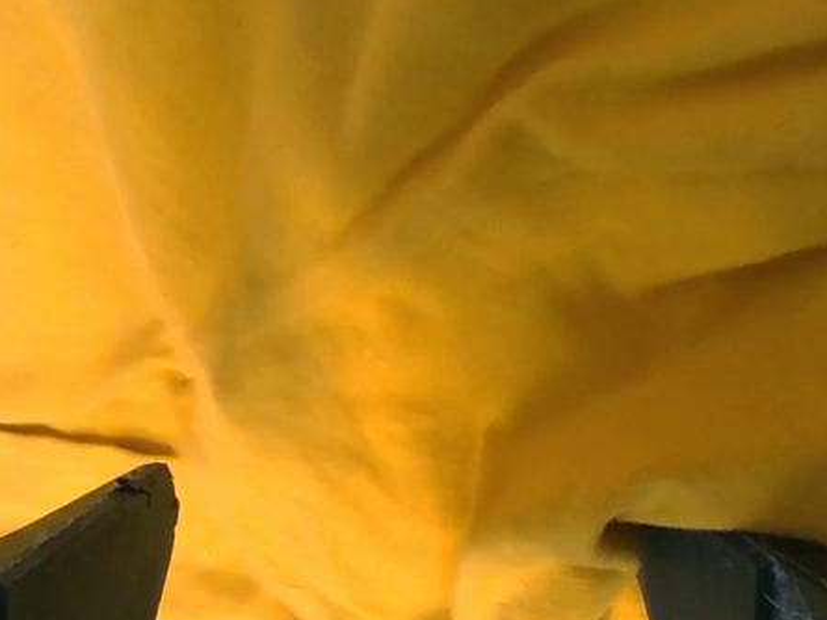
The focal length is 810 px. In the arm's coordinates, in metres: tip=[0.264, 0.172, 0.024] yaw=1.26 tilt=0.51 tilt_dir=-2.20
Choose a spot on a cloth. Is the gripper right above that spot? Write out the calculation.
Cloth: pixel (532, 236)
Spot straight below the gripper: (399, 454)
Offset right in the image ≈ 0.018 m
Offset up in the image ≈ 0.049 m
Image right, in the arm's axes = (cos(yaw), sin(yaw)) = (cos(1.26), sin(1.26)) = (0.306, 0.952)
Image up, in the arm's axes = (-sin(yaw), cos(yaw)) = (-0.952, 0.306)
Move = offset right · image right + offset up · image up = 0.018 · (0.306, 0.952) + 0.049 · (-0.952, 0.306) = (-0.041, 0.032) m
New position = tip + move = (0.264, 0.172) + (-0.041, 0.032) = (0.223, 0.204) m
Distance to move = √((-0.041)² + 0.032²) = 0.052 m
Lined up (within 0.02 m)? 0.052 ≥ 0.02, so no
